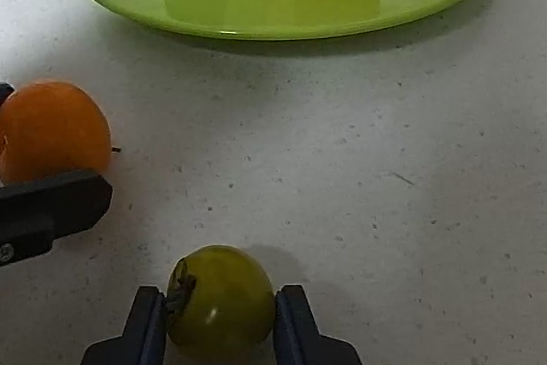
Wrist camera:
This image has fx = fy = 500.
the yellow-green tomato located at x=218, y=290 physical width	1.0 inches
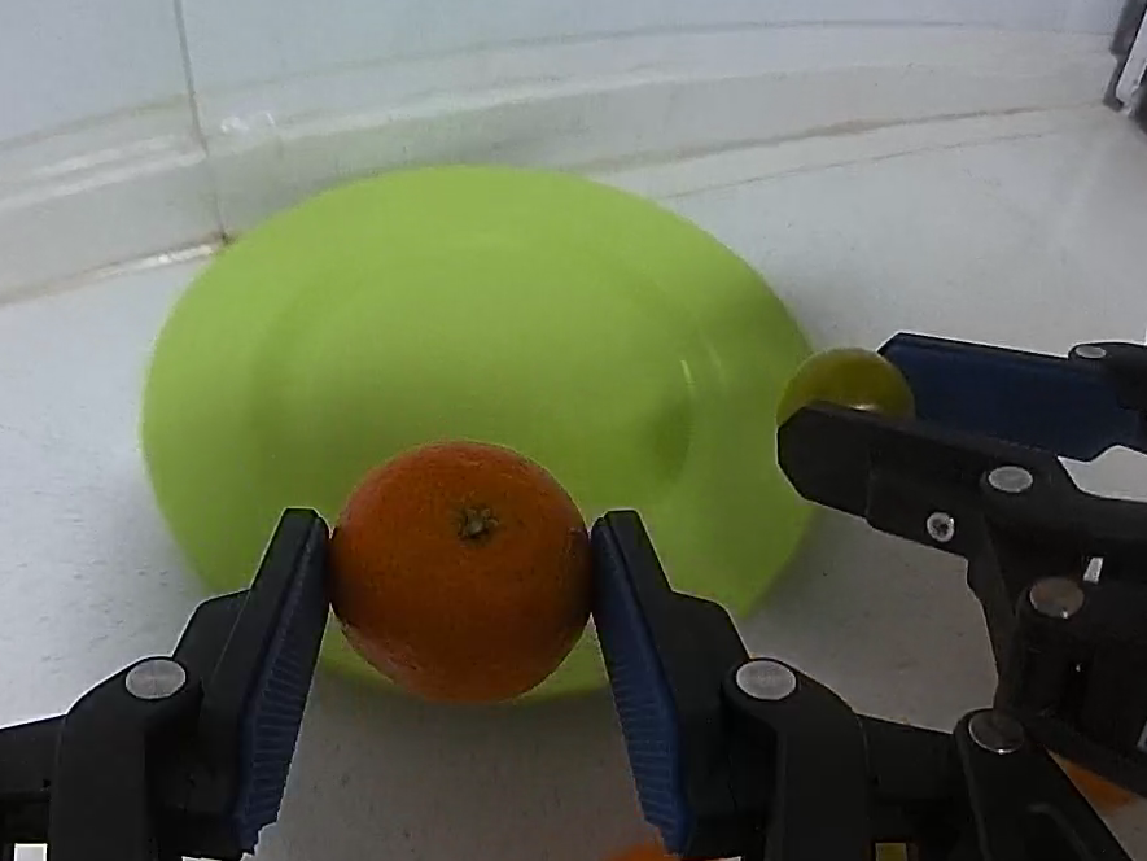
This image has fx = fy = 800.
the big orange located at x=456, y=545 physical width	1.4 inches
